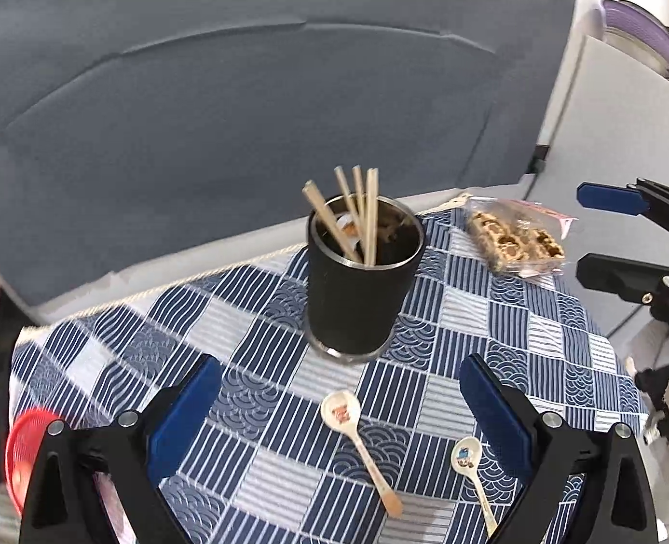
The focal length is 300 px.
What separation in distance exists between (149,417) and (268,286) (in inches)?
13.27

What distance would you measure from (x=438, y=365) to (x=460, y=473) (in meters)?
0.14

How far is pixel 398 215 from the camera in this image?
28.1 centimetres

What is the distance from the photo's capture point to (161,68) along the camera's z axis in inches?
8.80

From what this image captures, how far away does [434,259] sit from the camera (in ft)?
1.49

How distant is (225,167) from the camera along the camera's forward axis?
0.36 meters

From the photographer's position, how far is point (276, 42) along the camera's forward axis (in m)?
0.26

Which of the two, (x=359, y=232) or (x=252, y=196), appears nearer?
(x=359, y=232)

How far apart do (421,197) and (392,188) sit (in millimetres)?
78

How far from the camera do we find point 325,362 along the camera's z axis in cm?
33.5

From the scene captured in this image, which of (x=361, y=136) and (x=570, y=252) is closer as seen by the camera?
(x=361, y=136)

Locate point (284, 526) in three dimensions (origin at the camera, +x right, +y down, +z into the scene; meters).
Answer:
(-0.050, 0.249, 0.209)

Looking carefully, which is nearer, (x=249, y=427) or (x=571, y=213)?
(x=249, y=427)

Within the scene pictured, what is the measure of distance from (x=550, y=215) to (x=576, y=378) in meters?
0.26

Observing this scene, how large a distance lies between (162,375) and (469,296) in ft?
1.42

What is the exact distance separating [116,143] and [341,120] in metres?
0.30

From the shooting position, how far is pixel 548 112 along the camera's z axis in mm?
497

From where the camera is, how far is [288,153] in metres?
0.38

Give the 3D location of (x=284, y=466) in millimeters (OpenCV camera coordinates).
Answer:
(-52, 197, 253)

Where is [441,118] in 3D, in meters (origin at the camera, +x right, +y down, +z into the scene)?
(0.176, -0.255, 0.422)

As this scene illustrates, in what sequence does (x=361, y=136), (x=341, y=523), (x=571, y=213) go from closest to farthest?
(x=341, y=523) → (x=361, y=136) → (x=571, y=213)

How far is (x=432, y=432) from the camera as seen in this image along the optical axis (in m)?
0.28

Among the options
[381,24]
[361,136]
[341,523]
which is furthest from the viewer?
[361,136]
